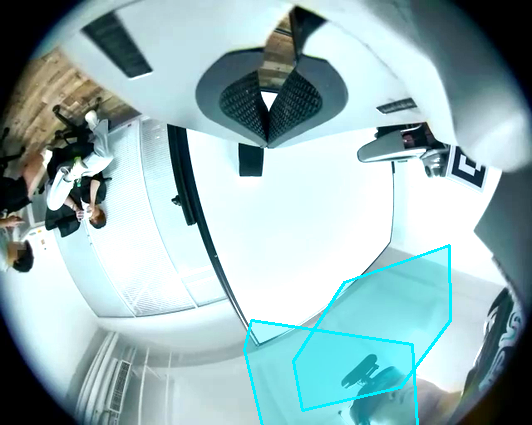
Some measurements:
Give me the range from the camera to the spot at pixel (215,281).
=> 135.6 centimeters
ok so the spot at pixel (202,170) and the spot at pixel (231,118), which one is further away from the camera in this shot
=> the spot at pixel (202,170)
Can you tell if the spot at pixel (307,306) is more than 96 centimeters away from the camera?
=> no
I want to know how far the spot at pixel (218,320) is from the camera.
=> 143.8 centimeters
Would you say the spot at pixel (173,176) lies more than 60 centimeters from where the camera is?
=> yes
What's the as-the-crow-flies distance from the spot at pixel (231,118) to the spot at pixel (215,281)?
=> 166.3 centimeters
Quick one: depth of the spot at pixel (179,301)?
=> 123.2 centimeters
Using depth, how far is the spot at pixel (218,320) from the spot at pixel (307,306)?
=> 174.5 centimeters
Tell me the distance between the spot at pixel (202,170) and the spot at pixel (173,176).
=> 114.7 centimeters
